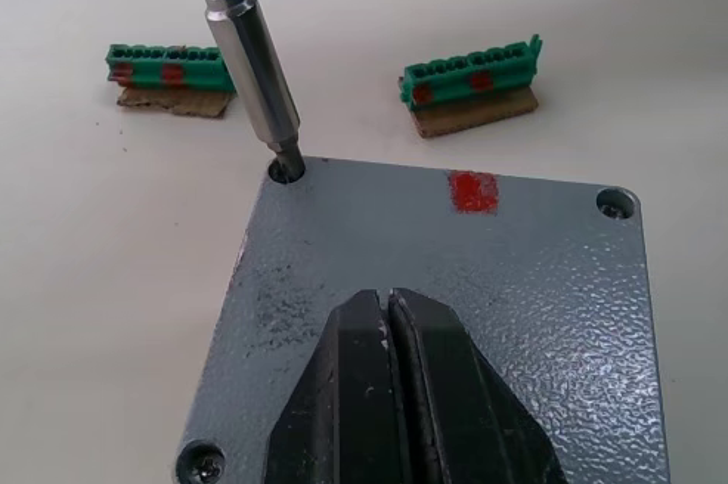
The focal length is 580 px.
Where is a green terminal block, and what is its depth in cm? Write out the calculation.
Position in the image: (499, 68)
Edges: (401, 92), (537, 59)
Size in the image = √((537 - 401)² + (92 - 59)²) = 140 px
True size ≈ 4.3 cm
Distance from the camera = focal length · true size / size in the image = 580 · 4.3 / 140 = 17.8 cm
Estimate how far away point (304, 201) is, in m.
0.11
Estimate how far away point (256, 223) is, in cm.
10.6
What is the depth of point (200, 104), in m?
0.19
